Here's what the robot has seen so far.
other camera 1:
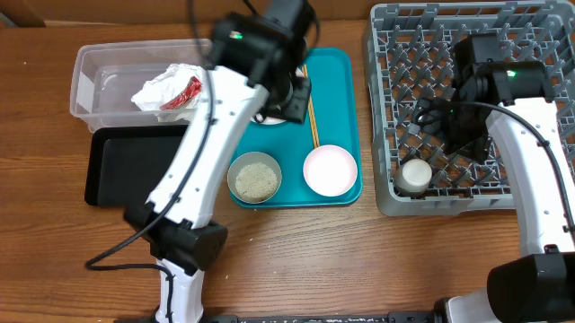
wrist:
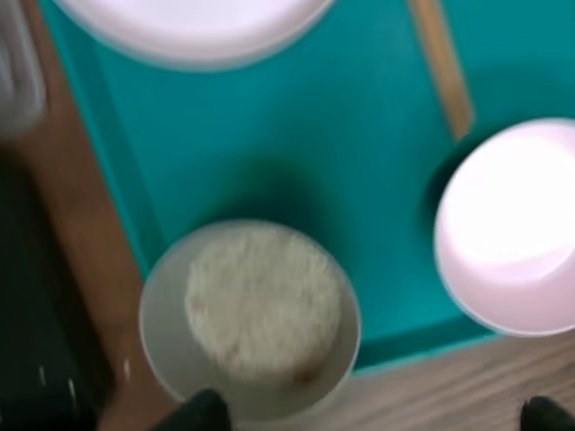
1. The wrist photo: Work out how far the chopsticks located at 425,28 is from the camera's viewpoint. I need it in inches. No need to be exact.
Looks like 12 inches.
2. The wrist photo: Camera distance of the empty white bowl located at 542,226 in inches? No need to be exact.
Close to 12 inches.
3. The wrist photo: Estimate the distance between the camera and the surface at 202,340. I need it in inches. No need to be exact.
I'd say 14 inches.
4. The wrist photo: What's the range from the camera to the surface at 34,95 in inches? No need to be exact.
Close to 13 inches.
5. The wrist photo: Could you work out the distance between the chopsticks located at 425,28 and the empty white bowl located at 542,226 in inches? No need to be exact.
5 inches or so.
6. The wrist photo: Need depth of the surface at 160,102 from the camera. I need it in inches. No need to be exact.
About 13 inches.
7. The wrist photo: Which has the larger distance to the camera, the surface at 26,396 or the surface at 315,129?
the surface at 26,396
